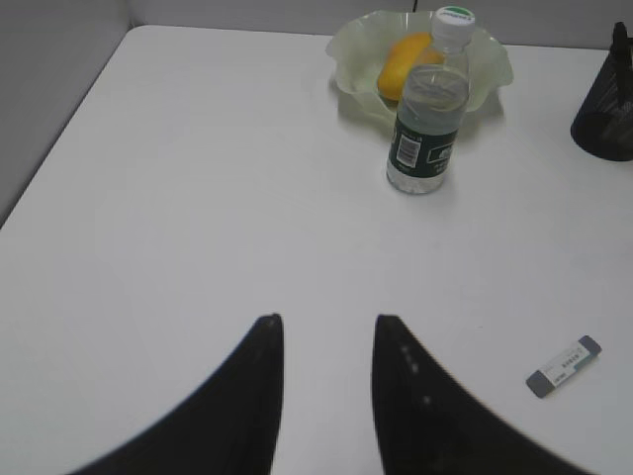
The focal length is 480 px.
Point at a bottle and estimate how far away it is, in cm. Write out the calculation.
Position in the image: (431, 108)
Edges: (404, 91), (465, 109)
Span in pixels = sqrt((465 - 404)^2 + (109 - 91)^2) = 64 px
Physical span ≈ 5.6 cm
Depth = focal length * physical span / span in pixels = 480 * 5.6 / 64 = 42.0 cm
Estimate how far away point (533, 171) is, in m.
0.51
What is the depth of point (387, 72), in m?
0.56
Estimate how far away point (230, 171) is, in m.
0.50
